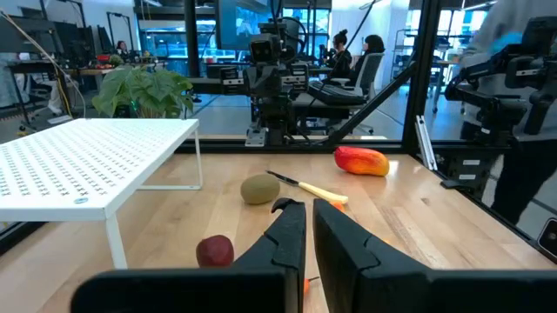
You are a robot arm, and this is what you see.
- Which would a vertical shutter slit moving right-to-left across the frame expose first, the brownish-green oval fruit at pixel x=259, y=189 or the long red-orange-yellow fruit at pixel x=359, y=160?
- The long red-orange-yellow fruit.
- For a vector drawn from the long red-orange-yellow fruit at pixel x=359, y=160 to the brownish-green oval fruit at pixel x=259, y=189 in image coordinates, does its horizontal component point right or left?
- Left.
